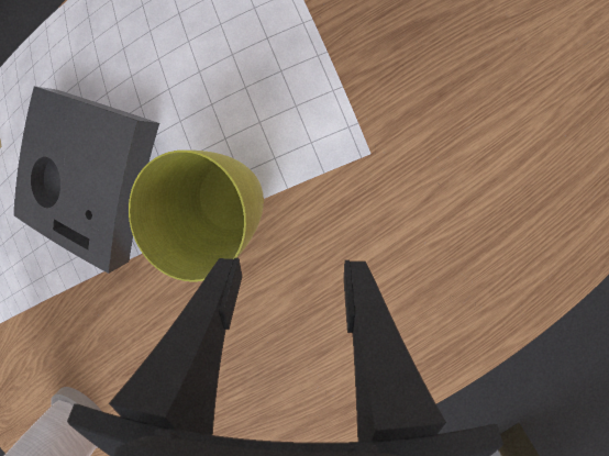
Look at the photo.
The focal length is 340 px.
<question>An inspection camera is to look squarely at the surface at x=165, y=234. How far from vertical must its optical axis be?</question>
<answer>86 deg</answer>
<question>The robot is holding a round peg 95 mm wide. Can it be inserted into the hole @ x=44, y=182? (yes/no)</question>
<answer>no</answer>
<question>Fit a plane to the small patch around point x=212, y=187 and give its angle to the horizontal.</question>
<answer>0 deg</answer>
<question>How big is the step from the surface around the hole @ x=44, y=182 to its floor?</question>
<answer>17 mm</answer>
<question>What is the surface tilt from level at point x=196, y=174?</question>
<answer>78 deg</answer>
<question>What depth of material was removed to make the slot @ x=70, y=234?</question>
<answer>12 mm</answer>
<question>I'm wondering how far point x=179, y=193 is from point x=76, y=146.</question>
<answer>101 mm</answer>
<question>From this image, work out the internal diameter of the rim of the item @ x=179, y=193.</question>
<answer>68 mm</answer>
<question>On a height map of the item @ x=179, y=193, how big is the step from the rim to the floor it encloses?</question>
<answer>81 mm</answer>
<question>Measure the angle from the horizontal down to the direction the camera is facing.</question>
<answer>76 deg</answer>
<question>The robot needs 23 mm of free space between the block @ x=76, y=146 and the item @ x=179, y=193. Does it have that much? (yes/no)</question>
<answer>yes</answer>
